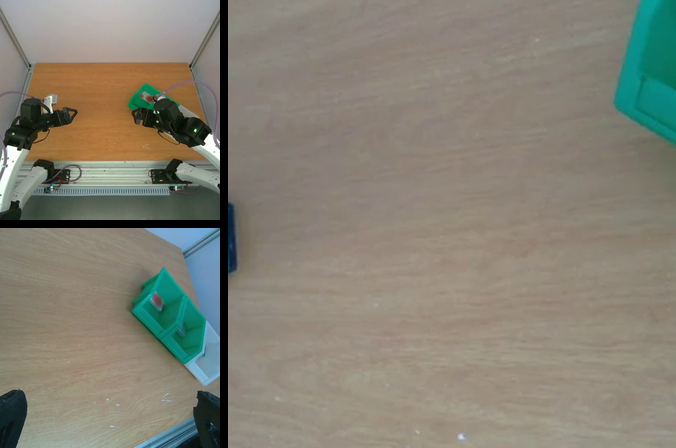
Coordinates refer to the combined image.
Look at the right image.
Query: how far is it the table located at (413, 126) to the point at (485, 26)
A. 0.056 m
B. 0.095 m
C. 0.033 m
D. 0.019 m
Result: B
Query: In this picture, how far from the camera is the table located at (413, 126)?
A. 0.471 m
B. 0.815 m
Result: A
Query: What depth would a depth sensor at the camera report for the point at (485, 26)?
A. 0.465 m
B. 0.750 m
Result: A
